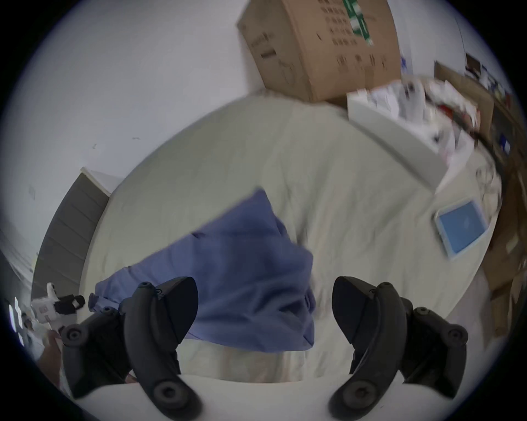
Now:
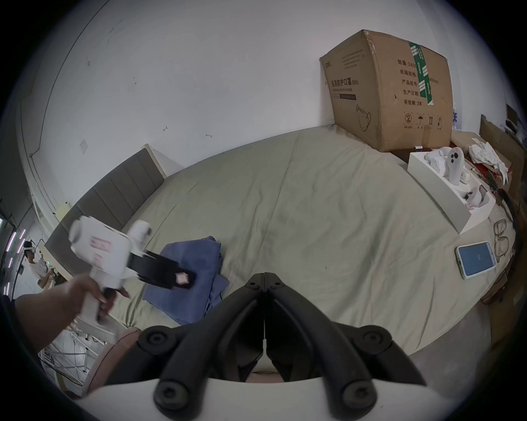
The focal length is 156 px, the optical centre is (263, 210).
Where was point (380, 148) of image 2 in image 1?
[312, 99]
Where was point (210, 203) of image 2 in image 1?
[137, 216]
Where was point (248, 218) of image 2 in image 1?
[163, 228]
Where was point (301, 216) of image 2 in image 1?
[210, 212]
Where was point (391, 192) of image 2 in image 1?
[326, 150]
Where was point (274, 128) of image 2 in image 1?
[199, 108]
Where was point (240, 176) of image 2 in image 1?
[161, 176]
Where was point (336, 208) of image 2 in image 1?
[250, 190]
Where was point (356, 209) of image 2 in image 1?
[275, 186]
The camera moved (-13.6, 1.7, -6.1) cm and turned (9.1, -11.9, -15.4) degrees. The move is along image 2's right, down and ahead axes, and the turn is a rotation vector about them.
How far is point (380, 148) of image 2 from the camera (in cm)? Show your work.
Match in image 1: (312, 99)
Lens distortion: too large to triangulate
Estimated depth ≈ 48.3 cm
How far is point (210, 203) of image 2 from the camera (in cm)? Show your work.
Match in image 1: (137, 216)
Lens distortion: too large to triangulate
Estimated depth ≈ 55.0 cm
